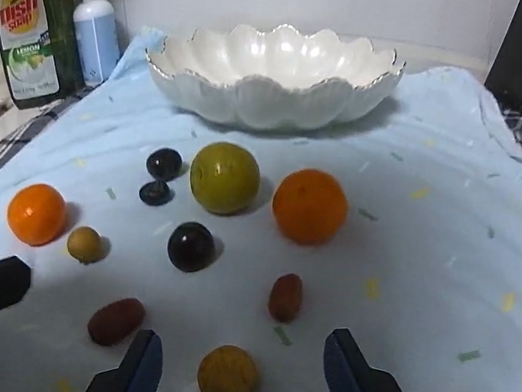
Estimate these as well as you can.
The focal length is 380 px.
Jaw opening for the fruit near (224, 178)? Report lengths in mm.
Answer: 47 mm.
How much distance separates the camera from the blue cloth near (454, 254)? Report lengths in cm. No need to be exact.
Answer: 22 cm.
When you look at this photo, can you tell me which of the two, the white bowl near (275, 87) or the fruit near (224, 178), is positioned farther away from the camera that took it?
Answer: The white bowl.
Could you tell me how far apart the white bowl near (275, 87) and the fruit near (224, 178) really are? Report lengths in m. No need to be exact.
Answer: 0.10 m.
